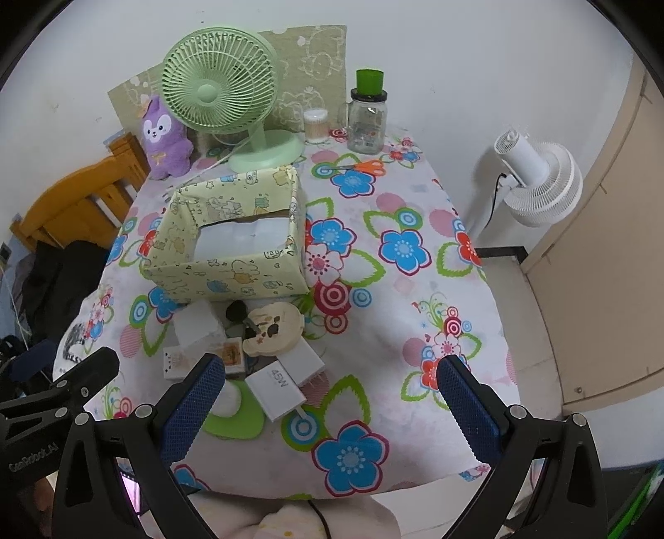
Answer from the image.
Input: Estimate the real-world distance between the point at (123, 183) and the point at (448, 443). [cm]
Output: 99.0 centimetres
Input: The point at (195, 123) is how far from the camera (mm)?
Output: 334 millimetres
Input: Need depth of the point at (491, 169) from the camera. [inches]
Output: 27.0 inches
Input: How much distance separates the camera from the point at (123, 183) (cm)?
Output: 55.7 centimetres
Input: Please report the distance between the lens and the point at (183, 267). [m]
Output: 0.255 metres
